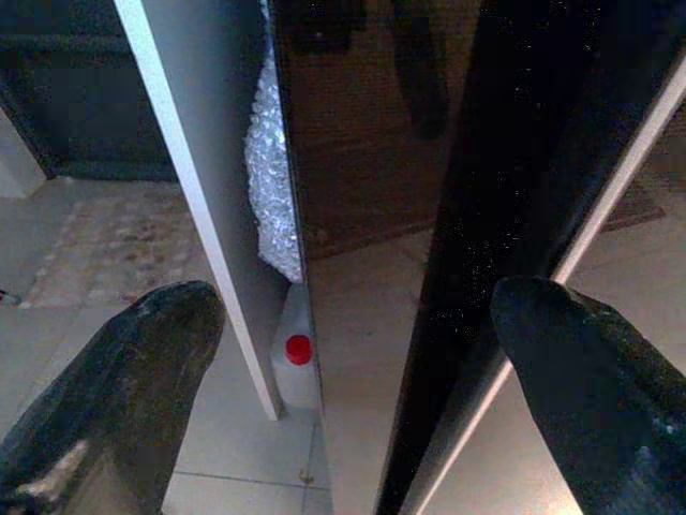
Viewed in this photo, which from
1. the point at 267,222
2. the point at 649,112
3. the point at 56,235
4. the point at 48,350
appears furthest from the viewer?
the point at 56,235

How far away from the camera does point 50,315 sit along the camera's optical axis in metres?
0.938

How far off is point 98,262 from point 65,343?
208 millimetres

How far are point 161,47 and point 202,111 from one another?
73 millimetres

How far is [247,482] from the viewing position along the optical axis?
742mm

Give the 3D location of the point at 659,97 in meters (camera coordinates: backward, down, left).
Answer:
(-0.074, -0.027, -0.054)

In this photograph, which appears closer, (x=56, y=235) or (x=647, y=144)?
(x=647, y=144)

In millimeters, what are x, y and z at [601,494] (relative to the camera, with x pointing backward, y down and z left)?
(-67, 38, -40)

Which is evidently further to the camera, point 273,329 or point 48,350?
point 48,350

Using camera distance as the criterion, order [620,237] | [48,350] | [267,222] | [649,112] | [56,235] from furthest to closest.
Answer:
[56,235], [48,350], [267,222], [620,237], [649,112]

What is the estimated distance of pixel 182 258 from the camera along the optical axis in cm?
102.4

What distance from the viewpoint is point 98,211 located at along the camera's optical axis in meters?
1.129

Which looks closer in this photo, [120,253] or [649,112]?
[649,112]

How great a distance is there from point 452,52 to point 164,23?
307 mm

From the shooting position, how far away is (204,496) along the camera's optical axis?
72.8 cm

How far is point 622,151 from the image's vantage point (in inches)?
3.26

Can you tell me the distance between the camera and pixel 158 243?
105.5 centimetres

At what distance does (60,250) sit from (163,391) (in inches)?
46.48

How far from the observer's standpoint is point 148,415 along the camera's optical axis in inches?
2.64

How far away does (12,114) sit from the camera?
1.088 meters

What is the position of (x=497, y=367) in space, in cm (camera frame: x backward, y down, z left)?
(-13.3, 3.5, -4.7)

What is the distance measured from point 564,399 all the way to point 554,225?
0.044 meters

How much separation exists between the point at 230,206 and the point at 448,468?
0.357 m
